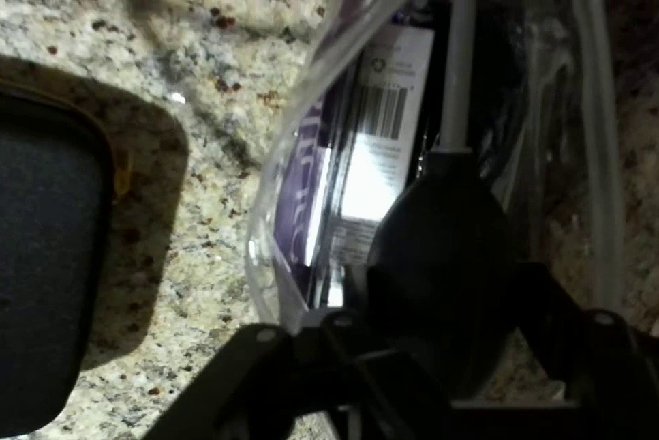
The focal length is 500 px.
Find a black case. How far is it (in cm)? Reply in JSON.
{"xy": [16, 155], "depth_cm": 16.2}
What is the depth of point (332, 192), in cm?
19.4
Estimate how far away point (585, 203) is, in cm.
20.1
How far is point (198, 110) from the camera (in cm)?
23.0
